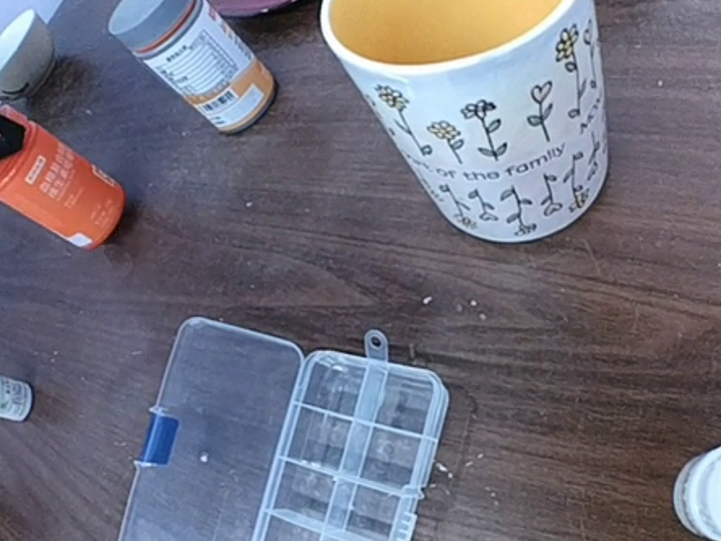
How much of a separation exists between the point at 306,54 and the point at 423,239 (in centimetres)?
17.4

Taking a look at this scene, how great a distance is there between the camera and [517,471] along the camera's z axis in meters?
0.204

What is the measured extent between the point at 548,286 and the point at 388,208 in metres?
0.091

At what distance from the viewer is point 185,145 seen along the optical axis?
1.217 ft

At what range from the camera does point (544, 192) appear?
0.199m

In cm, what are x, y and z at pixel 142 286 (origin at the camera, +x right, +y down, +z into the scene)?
(-14.0, 0.9, 33.6)

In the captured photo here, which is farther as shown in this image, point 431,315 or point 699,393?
point 431,315

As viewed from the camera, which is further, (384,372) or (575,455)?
(384,372)

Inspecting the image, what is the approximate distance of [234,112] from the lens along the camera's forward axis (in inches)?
13.07

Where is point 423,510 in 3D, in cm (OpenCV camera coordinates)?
(2.6, 10.0, 21.4)

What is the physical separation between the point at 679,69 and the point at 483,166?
15.0cm

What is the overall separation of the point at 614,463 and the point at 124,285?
308mm

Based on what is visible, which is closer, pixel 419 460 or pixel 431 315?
pixel 419 460

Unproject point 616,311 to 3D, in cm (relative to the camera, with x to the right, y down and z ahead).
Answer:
(10.6, 1.6, 21.2)

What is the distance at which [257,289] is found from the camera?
29.3 centimetres

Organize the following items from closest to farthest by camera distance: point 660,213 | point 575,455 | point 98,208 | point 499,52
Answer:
point 499,52
point 575,455
point 660,213
point 98,208

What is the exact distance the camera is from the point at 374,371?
245mm

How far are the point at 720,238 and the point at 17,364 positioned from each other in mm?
467

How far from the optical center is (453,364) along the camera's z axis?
23.3 cm

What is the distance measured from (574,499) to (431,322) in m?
0.099

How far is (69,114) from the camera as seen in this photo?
0.485m

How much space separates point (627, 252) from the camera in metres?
0.218

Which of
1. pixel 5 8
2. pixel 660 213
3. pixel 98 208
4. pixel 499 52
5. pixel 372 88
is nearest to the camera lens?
pixel 499 52
